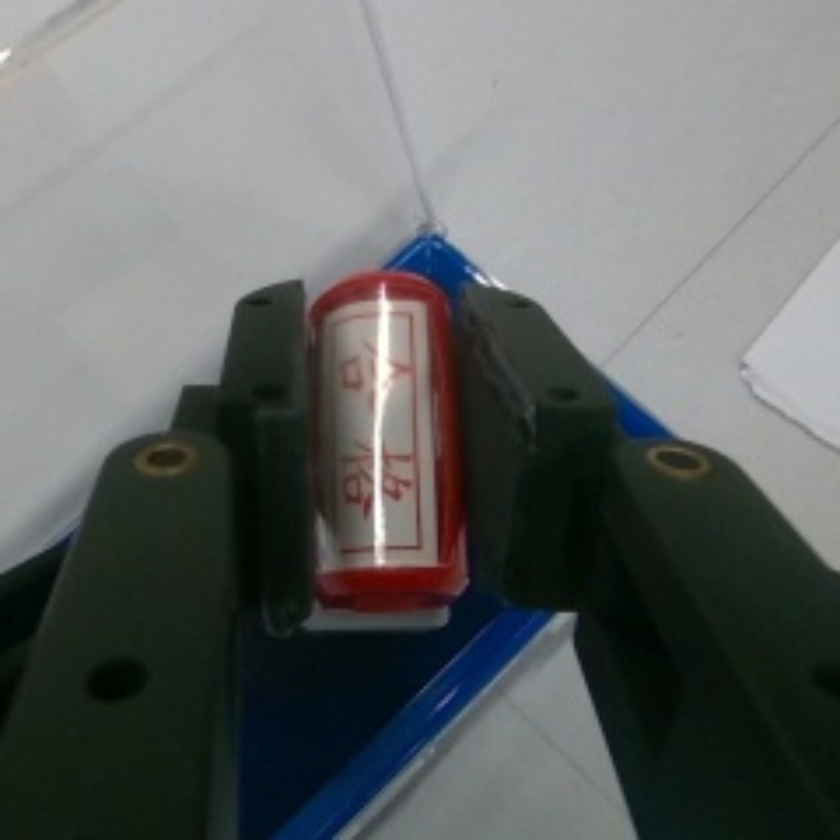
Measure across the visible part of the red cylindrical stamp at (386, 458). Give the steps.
True size ≈ 4.7 cm
Edge pixels: (382, 274), (391, 610)
Size in pixels = √((391 - 382)² + (610 - 274)²) = 336 px
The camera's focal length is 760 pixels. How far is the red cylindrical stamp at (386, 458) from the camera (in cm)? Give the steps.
Depth = focal length · true size / size in pixels = 760 · 4.7 / 336 = 10.6 cm
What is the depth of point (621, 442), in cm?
8.3
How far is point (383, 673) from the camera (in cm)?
15.3
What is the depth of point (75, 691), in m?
0.053
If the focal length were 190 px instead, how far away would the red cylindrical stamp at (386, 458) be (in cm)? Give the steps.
Depth = focal length · true size / size in pixels = 190 · 4.7 / 336 = 2.7 cm
